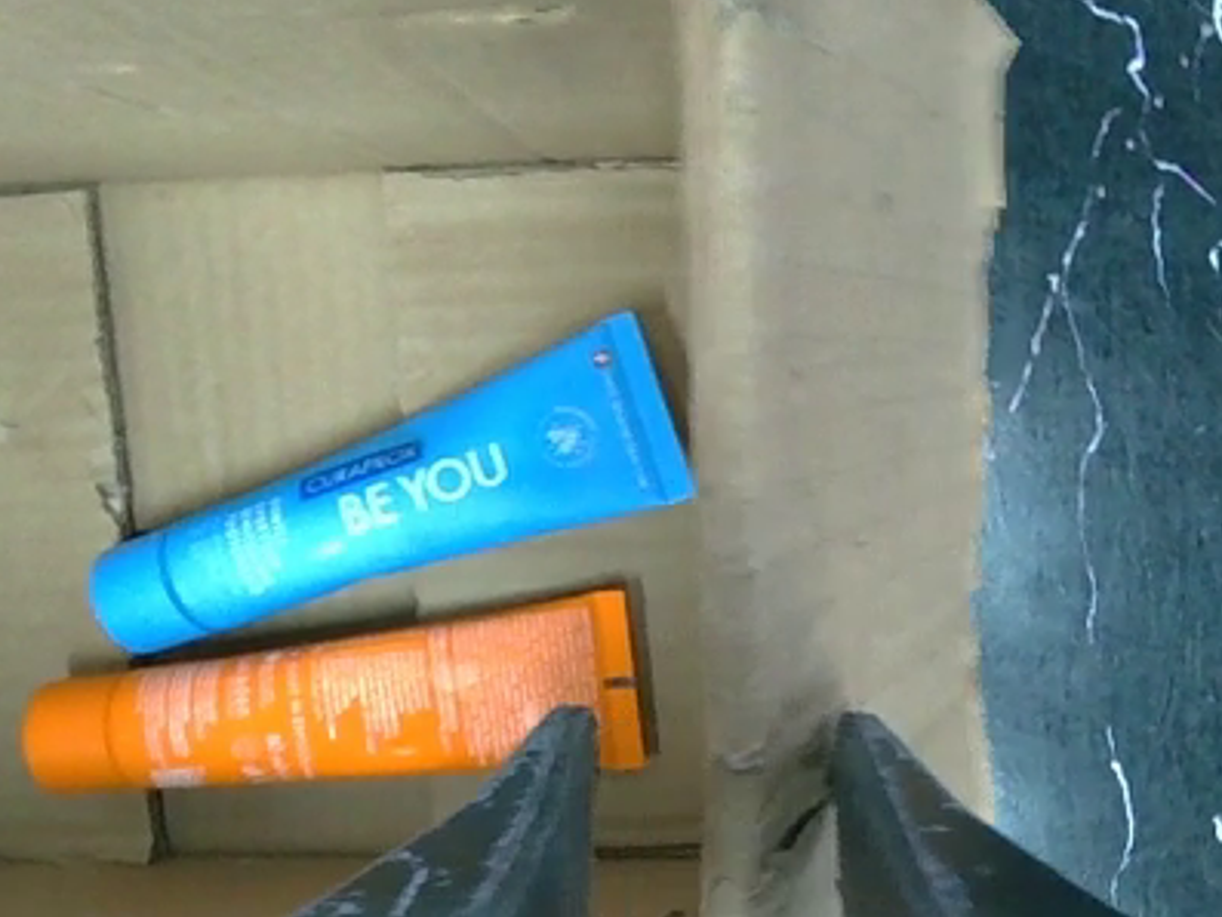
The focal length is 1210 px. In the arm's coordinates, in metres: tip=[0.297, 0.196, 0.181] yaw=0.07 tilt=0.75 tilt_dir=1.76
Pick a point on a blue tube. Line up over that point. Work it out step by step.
Blue tube: at (555, 447)
Where the gripper would land: (721, 748)
Offset right in the picture ≈ -0.055 m
Offset up in the picture ≈ 0.036 m
Picture right, in the arm's axes = (cos(yaw), sin(yaw)) = (cos(0.07), sin(0.07)) = (0.998, 0.070)
Picture up, in the arm's axes = (-sin(yaw), cos(yaw)) = (-0.070, 0.998)
Move = offset right · picture right + offset up · picture up = -0.055 · (0.998, 0.070) + 0.036 · (-0.070, 0.998) = (-0.057, 0.032) m
Goal = tip + move = (0.297, 0.196) + (-0.057, 0.032) = (0.240, 0.228) m
Length of the move = √((-0.057)² + 0.032²) = 0.065 m
Lined up before moving (within 0.02 m)? 0.065 ≥ 0.02, so no
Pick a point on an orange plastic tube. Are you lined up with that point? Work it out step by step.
Orange plastic tube: at (432, 700)
Where the gripper would land: (721, 748)
Offset right in the picture ≈ -0.085 m
Offset up in the picture ≈ -0.023 m, ignoring height (the point only appears above the landing spot because of the viewpoint)
Picture right, in the arm's axes = (cos(yaw), sin(yaw)) = (cos(0.07), sin(0.07)) = (0.998, 0.070)
Picture up, in the arm's axes = (-sin(yaw), cos(yaw)) = (-0.070, 0.998)
Move = offset right · picture right + offset up · picture up = -0.085 · (0.998, 0.070) + (-0.023) · (-0.070, 0.998) = (-0.083, -0.029) m
Goal = tip + move = (0.297, 0.196) + (-0.083, -0.029) = (0.214, 0.167) m
Length of the move = √((-0.083)² + (-0.029)²) = 0.088 m
Lined up (within 0.02 m)? 0.088 ≥ 0.02, so no
